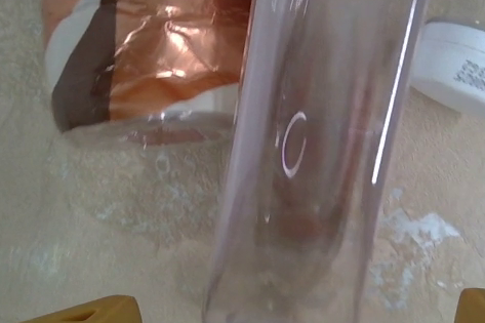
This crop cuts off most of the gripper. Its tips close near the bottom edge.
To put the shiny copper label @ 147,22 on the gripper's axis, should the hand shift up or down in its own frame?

You'd move up.

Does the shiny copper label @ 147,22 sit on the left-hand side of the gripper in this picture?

yes

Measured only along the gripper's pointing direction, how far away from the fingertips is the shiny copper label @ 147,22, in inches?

About 1.1 inches along the axis.

